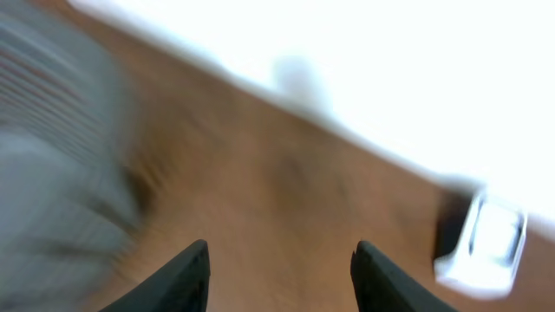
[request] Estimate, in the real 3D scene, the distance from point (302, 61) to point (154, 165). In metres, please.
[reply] 0.274
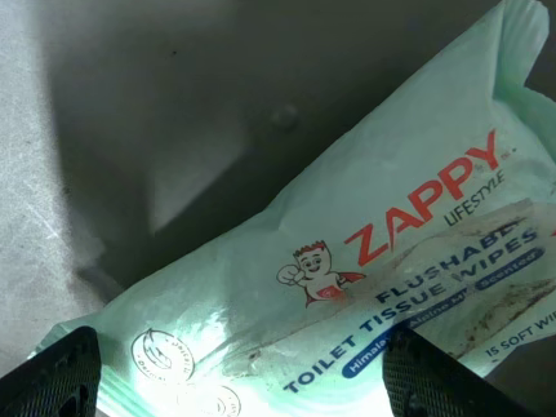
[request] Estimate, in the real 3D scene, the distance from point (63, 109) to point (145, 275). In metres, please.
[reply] 0.045
